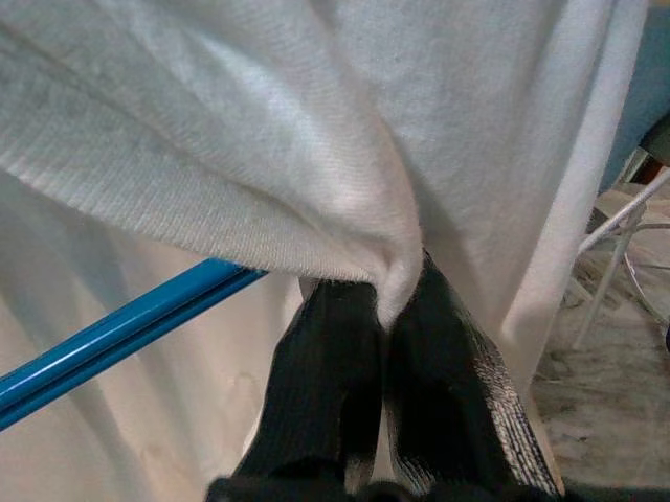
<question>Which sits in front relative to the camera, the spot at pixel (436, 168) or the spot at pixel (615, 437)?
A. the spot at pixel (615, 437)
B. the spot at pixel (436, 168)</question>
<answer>B</answer>
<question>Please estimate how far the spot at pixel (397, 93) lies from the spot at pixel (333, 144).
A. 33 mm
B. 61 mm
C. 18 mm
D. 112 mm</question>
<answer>C</answer>
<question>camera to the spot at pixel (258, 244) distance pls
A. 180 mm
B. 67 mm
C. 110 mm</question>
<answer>B</answer>
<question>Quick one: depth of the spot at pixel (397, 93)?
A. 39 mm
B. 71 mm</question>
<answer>B</answer>
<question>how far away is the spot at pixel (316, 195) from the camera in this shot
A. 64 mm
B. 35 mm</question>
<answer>A</answer>
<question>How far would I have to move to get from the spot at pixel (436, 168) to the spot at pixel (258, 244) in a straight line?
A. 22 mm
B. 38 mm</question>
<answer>B</answer>
